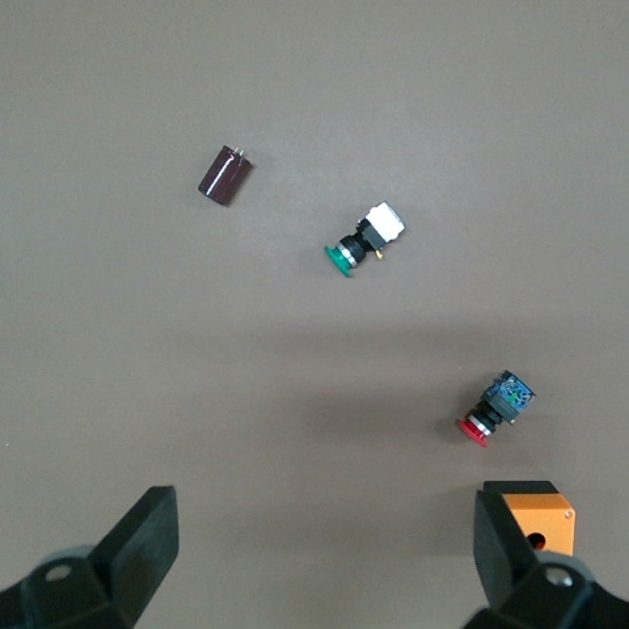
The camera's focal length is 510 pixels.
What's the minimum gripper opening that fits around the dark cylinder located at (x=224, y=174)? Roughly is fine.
3 cm
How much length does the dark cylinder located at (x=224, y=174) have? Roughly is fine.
5 cm
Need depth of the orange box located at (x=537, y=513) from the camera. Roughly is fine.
50 cm
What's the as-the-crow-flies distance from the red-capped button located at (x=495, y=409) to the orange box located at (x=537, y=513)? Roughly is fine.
11 cm
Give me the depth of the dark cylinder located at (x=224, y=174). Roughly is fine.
49 cm
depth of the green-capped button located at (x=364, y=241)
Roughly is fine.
50 cm
